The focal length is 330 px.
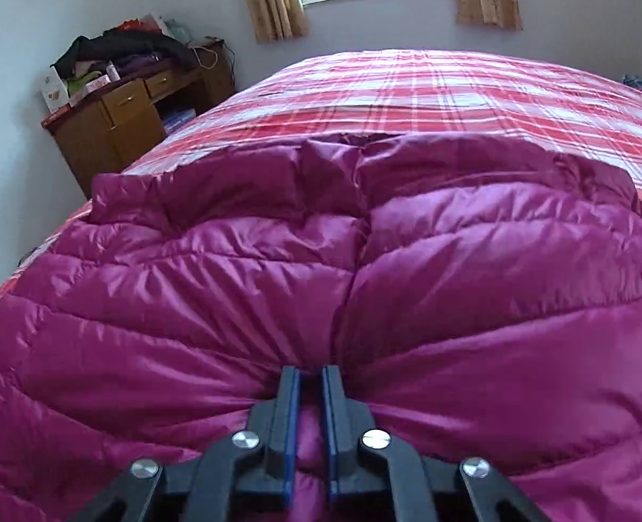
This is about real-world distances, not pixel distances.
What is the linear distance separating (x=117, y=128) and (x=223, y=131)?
48.55 inches

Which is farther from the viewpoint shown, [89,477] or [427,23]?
[427,23]

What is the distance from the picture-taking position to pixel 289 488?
0.220 feet

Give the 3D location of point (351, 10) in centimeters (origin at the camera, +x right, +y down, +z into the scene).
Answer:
(19.0, -144.9, 154.1)

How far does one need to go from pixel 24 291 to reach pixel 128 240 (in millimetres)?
92

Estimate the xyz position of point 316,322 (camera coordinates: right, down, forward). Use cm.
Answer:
(-0.2, 2.4, 13.0)

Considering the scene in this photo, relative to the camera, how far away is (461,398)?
0.095 m

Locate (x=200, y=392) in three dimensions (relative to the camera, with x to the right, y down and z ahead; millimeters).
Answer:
(-45, 48, 112)

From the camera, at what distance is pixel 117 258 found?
17.2 centimetres

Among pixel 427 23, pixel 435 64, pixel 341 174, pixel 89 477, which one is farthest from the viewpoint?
pixel 427 23

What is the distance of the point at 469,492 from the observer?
0.057 m

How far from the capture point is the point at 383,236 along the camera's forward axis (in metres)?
0.152

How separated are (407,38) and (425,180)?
188.4 centimetres

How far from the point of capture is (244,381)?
0.385 feet

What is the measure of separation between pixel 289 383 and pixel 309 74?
0.822 m

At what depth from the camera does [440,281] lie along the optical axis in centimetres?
11.9

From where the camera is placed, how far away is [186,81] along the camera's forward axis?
164.5cm

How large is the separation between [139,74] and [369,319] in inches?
71.43

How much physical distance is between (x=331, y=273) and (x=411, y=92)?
17.33 inches

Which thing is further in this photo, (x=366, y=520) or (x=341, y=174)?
(x=341, y=174)

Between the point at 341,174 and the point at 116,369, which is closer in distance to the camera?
the point at 116,369

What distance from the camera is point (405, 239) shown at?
0.146 m

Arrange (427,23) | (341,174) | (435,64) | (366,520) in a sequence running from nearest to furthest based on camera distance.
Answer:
(366,520) < (341,174) < (435,64) < (427,23)
